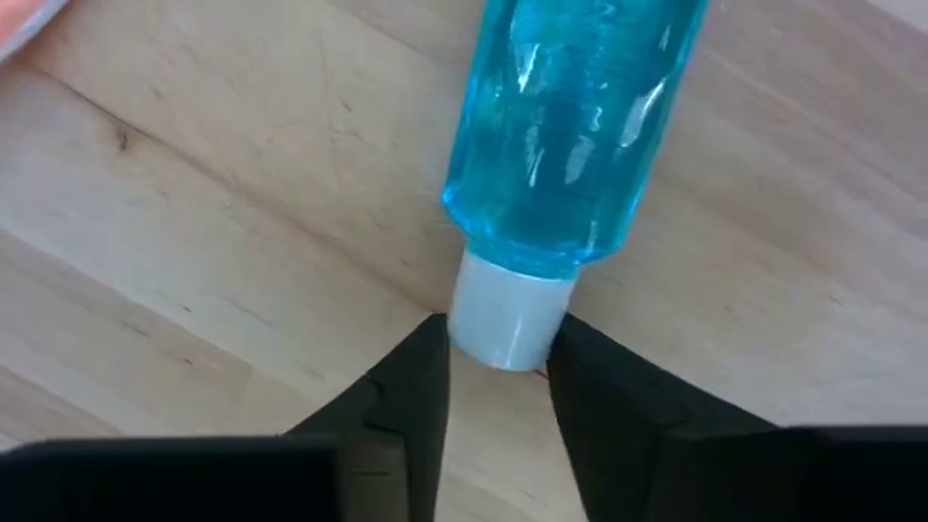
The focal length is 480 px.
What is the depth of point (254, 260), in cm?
11.8
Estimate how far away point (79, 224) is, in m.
0.123
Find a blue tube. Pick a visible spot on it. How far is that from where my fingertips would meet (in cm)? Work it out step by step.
Where the fingertips would meet: pixel (504, 339), depth ≈ 10.9 cm
Blue tube: pixel (580, 118), depth ≈ 7.7 cm
Forward = object depth − fingertip depth = 7.7 − 10.9 = -3.2 cm
Right of the fingertips ≈ 1.0 cm
Down from the fingertips ≈ -4.2 cm
Straight-line distance = √(forward² + right² + down²) = √((-3.2)² + 1.0² + (-4.2)²) = 5.4 cm
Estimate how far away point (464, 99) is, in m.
0.090
